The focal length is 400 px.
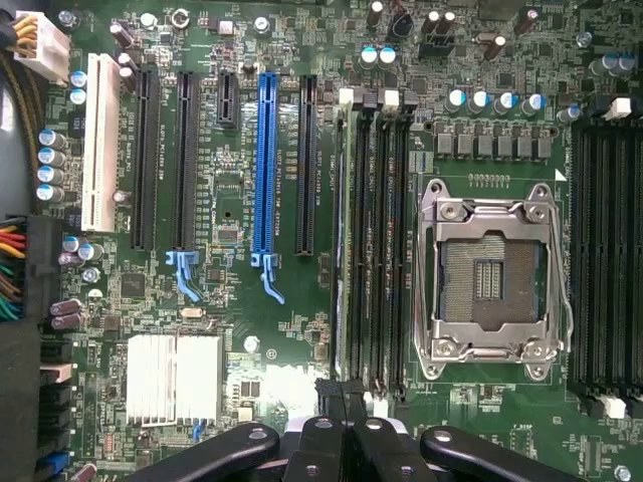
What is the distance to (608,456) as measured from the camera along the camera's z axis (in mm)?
208

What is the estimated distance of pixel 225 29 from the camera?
0.205 metres

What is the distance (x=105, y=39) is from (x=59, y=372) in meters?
0.172

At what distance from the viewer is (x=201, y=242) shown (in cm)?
20.5

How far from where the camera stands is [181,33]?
207 millimetres

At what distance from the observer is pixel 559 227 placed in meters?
0.207

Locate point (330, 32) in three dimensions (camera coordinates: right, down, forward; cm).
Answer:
(0.5, -11.3, 20.8)

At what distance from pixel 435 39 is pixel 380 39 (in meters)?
0.029

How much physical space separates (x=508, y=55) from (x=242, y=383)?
0.223m

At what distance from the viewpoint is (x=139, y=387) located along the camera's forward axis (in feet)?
0.629

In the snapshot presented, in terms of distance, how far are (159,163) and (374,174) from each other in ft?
0.367

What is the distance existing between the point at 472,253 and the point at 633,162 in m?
0.099

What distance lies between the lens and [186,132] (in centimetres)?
19.8

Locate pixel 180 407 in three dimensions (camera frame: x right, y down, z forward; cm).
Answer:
(-6.9, 8.0, 19.4)

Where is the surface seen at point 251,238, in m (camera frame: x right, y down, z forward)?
(-0.036, -0.004, 0.206)

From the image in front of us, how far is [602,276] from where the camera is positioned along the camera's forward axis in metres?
0.207

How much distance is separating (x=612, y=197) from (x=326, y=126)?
156mm

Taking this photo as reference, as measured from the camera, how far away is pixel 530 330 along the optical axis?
0.202m
